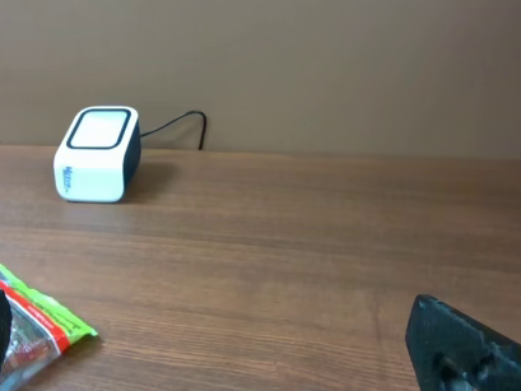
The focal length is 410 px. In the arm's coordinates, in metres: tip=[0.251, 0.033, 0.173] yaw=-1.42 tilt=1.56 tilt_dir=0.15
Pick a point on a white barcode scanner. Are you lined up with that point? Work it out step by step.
White barcode scanner: pixel (98, 154)
Spot straight below the gripper: below the image
Gap right in the image ≈ -0.141 m
Gap up in the image ≈ 0.382 m
Image right, in the arm's axes = (cos(yaw), sin(yaw)) = (cos(-1.42), sin(-1.42)) = (0.150, -0.989)
Image up, in the arm's axes = (-sin(yaw), cos(yaw)) = (0.989, 0.150)
Move = gap right · image right + gap up · image up = -0.141 · (0.150, -0.989) + 0.382 · (0.989, 0.150) = (0.357, 0.197) m
New position = tip + move = (0.251, 0.033) + (0.357, 0.197) = (0.608, 0.230) m
Length of the move = √(0.357² + 0.197²) = 0.408 m
Lined up (within 0.02 m)? 0.408 ≥ 0.02, so no
